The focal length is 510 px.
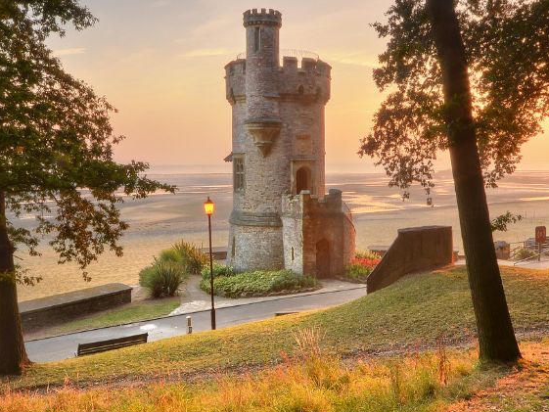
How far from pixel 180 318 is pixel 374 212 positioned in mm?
59620

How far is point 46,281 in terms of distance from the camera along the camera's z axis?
35.7 meters

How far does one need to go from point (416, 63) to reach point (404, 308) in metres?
6.27

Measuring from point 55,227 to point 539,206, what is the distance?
79988 mm

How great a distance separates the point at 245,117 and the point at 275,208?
585 centimetres

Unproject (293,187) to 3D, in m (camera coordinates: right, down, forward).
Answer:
(1.26, -1.16, 30.24)

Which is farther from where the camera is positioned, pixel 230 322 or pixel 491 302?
pixel 230 322

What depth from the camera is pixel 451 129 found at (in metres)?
6.56

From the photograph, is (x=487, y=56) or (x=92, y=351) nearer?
(x=487, y=56)

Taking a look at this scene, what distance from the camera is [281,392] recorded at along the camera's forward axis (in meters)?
6.56

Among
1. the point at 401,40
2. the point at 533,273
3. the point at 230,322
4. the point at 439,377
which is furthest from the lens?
the point at 230,322

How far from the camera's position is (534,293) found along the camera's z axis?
11.2m

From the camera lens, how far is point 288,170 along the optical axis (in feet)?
99.5

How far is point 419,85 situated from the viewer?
986cm

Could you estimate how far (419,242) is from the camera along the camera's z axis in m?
16.9

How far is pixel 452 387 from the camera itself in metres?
5.93

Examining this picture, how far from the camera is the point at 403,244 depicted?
1697cm

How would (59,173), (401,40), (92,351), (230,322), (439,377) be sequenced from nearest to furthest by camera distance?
(439,377), (59,173), (401,40), (92,351), (230,322)

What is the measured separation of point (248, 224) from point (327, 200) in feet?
16.9

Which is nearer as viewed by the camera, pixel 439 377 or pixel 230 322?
pixel 439 377

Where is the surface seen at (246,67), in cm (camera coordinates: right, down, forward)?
(-155, -832, 2993)

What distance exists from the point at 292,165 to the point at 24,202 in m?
20.6

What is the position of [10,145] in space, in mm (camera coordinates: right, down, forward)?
(-4337, -1038, 8820)
